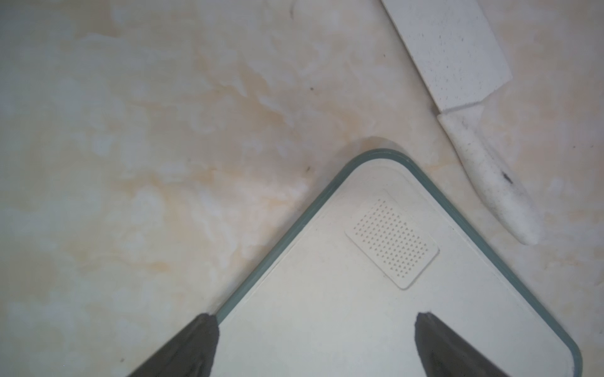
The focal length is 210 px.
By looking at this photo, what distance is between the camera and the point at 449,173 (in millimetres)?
167

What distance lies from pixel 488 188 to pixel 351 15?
0.16 meters

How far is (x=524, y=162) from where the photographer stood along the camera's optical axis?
0.17 meters

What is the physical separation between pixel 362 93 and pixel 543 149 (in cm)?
15.7

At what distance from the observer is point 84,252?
149 millimetres

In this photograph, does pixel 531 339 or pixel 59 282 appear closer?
pixel 59 282

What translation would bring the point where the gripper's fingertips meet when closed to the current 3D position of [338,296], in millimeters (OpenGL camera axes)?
(27, -26, -67)

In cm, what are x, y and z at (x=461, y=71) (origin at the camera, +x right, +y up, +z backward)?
(12.0, 8.5, -16.0)

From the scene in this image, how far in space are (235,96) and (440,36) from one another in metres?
0.16

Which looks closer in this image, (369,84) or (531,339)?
(369,84)

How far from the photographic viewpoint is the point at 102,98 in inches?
5.67

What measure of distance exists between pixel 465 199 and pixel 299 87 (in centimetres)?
15.4

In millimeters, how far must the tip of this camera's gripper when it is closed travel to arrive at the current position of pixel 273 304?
75

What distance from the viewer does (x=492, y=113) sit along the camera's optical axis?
0.545ft

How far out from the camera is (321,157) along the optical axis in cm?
15.8

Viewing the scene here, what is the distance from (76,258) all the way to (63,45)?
0.14 m

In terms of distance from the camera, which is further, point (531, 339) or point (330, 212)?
point (531, 339)

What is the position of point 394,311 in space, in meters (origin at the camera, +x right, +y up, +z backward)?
(0.071, -0.089, -0.167)

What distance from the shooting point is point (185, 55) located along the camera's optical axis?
147 mm

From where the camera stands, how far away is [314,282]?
6.32 inches

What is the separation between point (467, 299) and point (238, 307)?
7.19 inches

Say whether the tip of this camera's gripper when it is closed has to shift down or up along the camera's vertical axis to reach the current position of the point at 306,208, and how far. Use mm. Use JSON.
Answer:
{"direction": "up", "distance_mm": 38}

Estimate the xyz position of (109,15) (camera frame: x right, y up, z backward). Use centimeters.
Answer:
(-13.0, 11.0, -14.1)

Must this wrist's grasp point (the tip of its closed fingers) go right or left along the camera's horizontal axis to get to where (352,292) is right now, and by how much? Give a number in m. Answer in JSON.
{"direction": "right", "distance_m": 0.037}

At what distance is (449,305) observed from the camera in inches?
6.72
